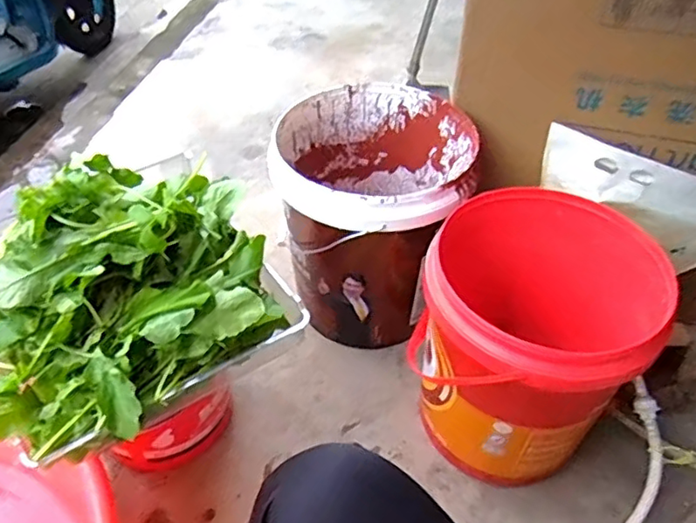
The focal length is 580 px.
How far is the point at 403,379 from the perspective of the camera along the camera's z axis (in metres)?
1.100

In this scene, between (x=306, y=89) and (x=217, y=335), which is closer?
(x=217, y=335)

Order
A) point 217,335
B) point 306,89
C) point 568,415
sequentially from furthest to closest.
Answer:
point 306,89
point 568,415
point 217,335

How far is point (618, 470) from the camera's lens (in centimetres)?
97.6

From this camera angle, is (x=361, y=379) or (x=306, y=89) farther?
(x=306, y=89)

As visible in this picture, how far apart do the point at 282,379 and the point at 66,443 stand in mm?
483

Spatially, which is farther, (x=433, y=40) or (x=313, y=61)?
(x=433, y=40)

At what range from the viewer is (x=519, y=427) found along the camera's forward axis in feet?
2.624

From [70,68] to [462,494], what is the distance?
250.7 cm

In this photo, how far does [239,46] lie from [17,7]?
1057 millimetres

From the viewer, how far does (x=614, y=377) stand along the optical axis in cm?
70.1

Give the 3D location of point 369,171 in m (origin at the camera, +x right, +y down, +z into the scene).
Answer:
(0.043, -0.180, 1.176)

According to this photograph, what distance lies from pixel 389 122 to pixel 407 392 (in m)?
0.505

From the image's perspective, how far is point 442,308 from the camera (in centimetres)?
74.6

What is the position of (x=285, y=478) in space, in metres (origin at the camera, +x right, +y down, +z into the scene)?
(-0.050, 0.175, 0.471)

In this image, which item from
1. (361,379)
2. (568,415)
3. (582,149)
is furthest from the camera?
(361,379)

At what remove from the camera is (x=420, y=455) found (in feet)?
3.186

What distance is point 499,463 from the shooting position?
0.876m

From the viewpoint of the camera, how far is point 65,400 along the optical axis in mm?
616

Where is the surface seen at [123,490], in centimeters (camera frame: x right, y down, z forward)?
(-35.0, 35.6, 90.1)

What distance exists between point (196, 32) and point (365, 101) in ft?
4.243

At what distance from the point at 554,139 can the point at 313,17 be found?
151.1cm

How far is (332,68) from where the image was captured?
6.043ft
